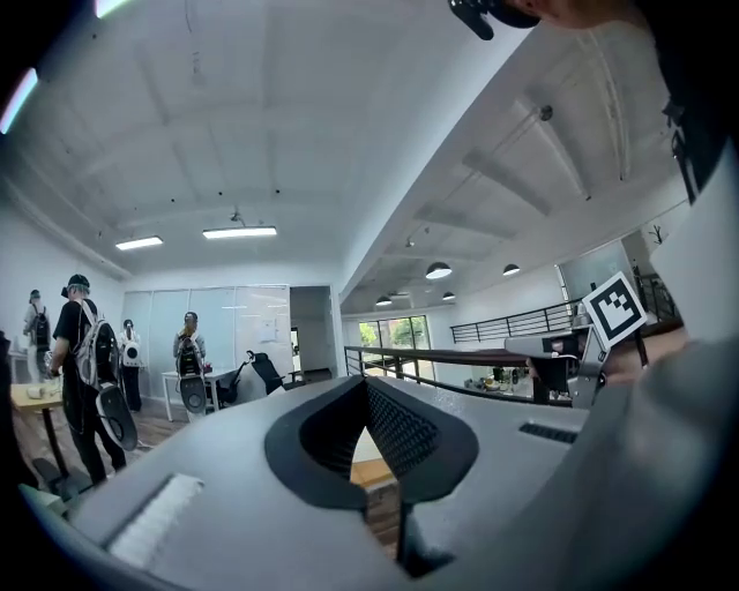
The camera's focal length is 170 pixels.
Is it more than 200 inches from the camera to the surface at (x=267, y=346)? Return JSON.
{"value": false}
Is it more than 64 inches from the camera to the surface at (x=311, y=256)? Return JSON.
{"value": true}
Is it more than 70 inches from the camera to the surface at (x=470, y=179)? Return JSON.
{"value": true}
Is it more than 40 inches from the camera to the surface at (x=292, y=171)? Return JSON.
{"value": true}
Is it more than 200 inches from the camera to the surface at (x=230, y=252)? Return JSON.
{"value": false}
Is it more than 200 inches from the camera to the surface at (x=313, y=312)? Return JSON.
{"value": true}
